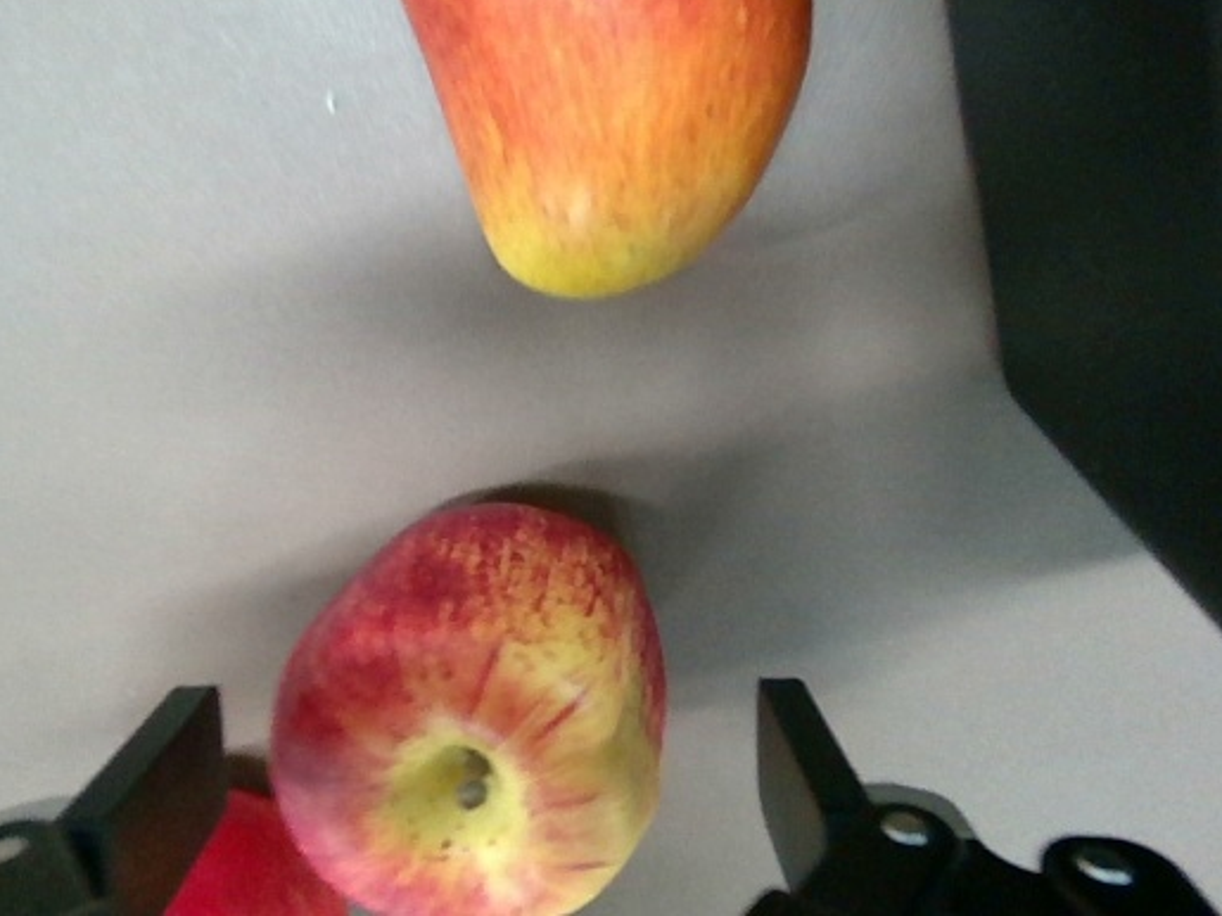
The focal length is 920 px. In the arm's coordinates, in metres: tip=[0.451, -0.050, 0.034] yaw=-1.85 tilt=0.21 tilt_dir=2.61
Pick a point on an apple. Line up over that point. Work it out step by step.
Apple: pixel (475, 727)
Spot straight below the gripper: (495, 704)
Error right in the picture: about -0.001 m
Error up in the picture: about 0.009 m, after correcting for the viewing angle (in raw pixels, the point is below the landing spot)
Picture right, in the arm's axes = (cos(yaw), sin(yaw)) = (cos(-1.85), sin(-1.85)) = (-0.276, -0.961)
Picture up, in the arm's axes = (-sin(yaw), cos(yaw)) = (0.961, -0.276)
Move = error right * picture right + error up * picture up = -0.001 * (-0.276, -0.961) + 0.009 * (0.961, -0.276) = (0.009, -0.002) m
New position = tip + move = (0.451, -0.050) + (0.009, -0.002) = (0.460, -0.052) m
Distance to move = sqrt(0.009^2 + (-0.002)^2) = 0.009 m
Lined up to begin with (within 0.02 m)? 0.009 < 0.02, so yes
